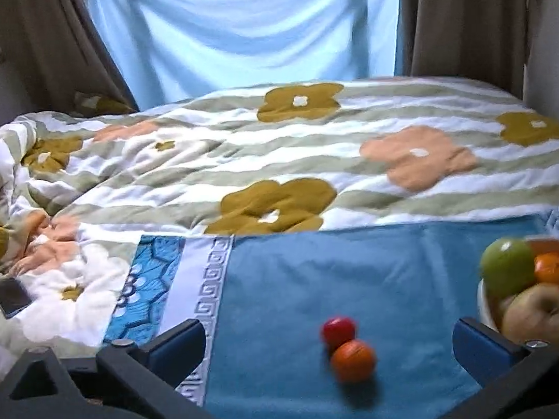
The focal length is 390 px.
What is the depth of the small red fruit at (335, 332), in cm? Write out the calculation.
Physical size: about 3.4 cm
Endpoints: (322, 341), (354, 321)
Apparent size = sqrt((354 - 322)^2 + (341 - 321)^2) = 38 px
Depth = focal length * physical size / apparent size = 390 * 3.4 / 38 = 34.9 cm
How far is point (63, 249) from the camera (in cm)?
78.5
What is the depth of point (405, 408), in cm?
30.2
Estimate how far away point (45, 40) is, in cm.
118.4
